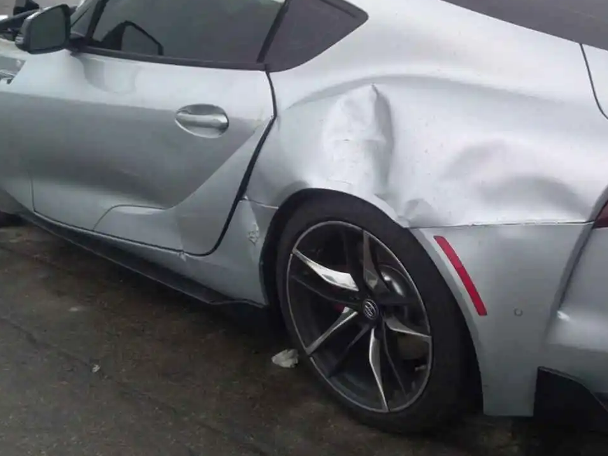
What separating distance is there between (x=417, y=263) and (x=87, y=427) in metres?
1.28

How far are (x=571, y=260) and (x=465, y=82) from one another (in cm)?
60

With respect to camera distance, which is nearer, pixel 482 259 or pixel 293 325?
pixel 482 259

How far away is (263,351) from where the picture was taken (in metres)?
3.54

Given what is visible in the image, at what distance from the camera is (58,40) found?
376 cm

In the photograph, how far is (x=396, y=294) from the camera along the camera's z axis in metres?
2.70

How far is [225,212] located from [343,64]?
25.9 inches

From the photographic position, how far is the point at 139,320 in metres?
3.82

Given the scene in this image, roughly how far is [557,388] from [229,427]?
1.11 metres

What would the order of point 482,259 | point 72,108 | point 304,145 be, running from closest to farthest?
point 482,259
point 304,145
point 72,108

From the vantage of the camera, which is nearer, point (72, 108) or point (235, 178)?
point (235, 178)

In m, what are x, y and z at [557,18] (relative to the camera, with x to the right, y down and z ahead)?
(0.74, -0.61, 2.66)

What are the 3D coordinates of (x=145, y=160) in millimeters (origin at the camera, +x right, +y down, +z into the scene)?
(-560, -244, 3423)

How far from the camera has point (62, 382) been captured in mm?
3407

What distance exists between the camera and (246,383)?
3.32 meters

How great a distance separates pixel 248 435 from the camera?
302 centimetres

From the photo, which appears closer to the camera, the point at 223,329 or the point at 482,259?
the point at 482,259

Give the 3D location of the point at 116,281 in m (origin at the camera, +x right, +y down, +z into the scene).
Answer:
(-0.80, 0.23, 4.19)

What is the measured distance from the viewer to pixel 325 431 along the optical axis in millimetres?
2995

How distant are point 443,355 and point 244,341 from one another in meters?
1.19

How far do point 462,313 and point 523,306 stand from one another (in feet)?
0.66

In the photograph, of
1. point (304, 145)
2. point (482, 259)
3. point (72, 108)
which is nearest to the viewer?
point (482, 259)

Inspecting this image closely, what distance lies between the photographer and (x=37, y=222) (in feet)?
13.8
